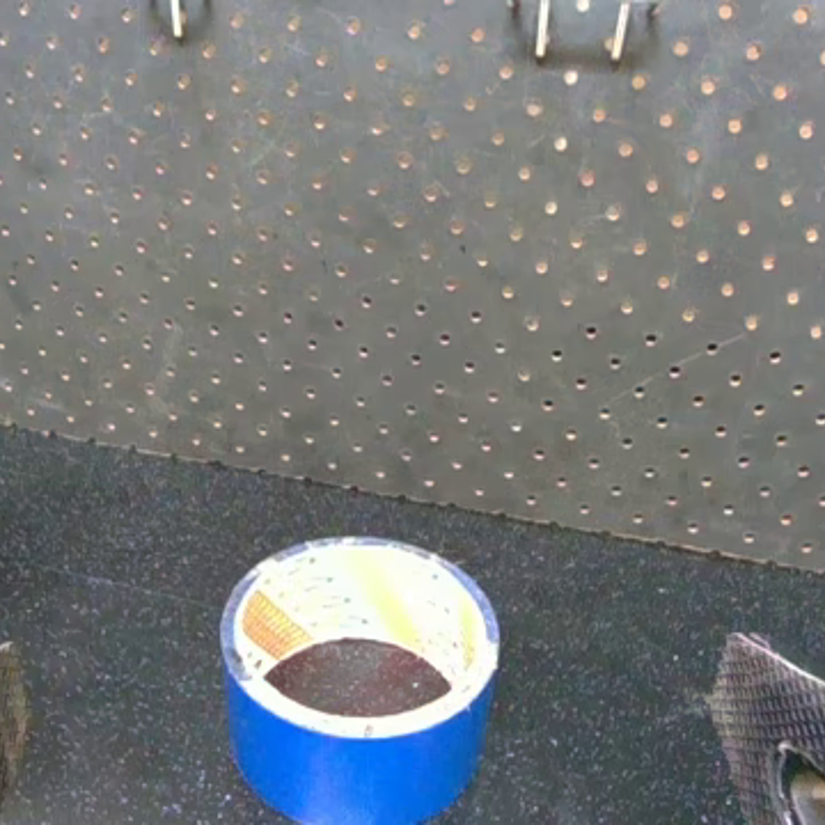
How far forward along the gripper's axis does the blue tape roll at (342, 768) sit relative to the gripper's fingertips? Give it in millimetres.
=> 72 mm
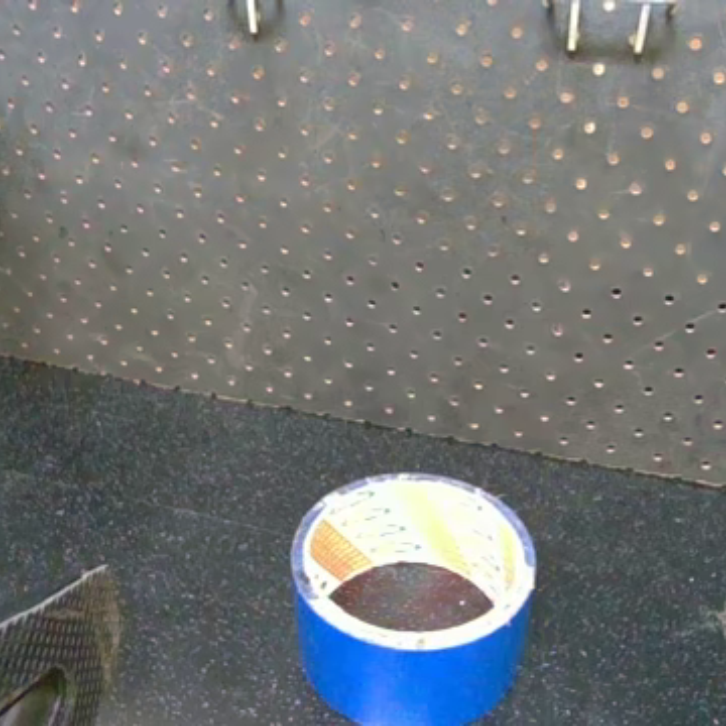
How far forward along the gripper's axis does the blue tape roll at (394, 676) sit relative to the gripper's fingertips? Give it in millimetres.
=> 72 mm
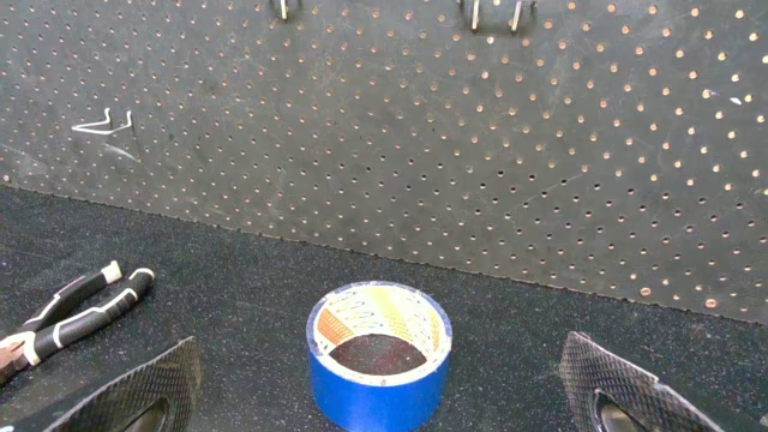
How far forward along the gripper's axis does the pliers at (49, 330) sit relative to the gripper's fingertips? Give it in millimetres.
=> 132 mm
